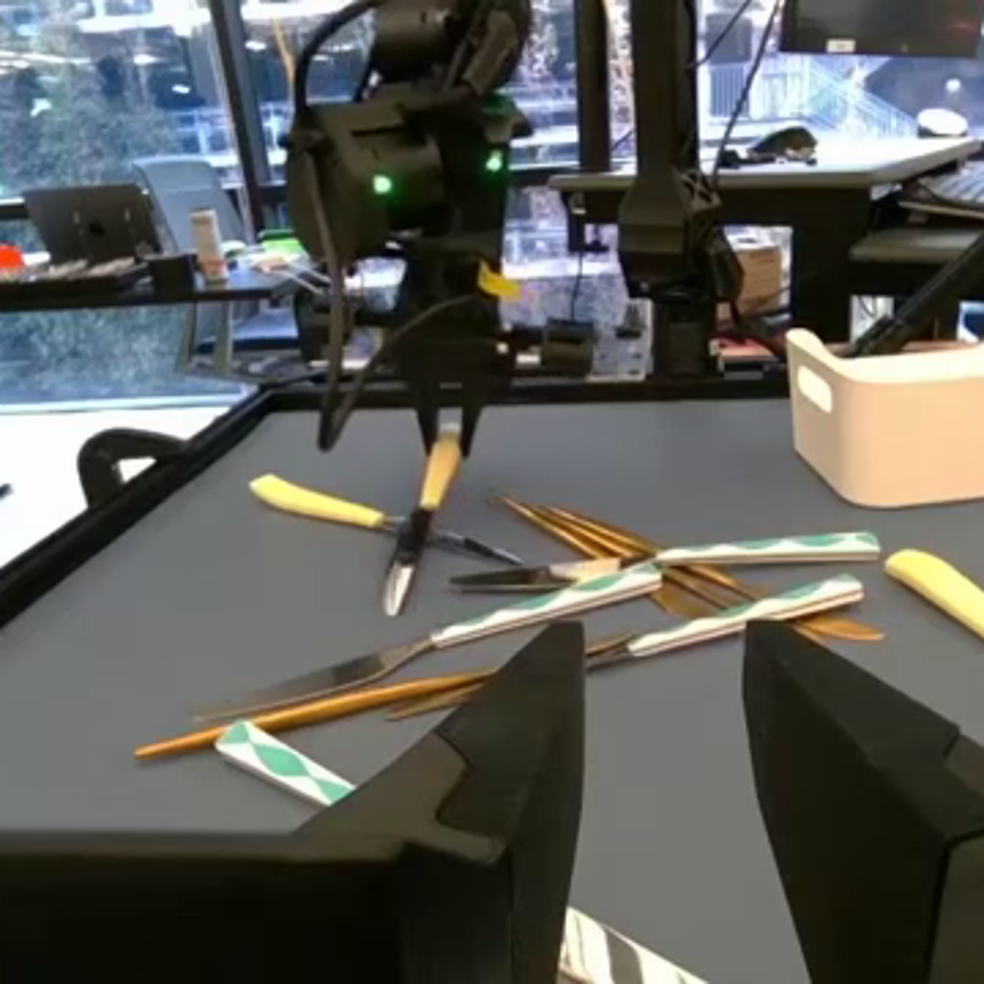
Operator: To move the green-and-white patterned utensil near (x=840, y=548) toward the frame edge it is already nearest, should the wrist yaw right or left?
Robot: left
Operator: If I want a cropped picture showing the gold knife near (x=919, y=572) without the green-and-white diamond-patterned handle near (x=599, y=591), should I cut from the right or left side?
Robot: left
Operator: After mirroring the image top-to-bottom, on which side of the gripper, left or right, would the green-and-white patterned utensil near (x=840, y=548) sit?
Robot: right
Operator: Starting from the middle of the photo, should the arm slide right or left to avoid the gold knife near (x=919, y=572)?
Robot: left
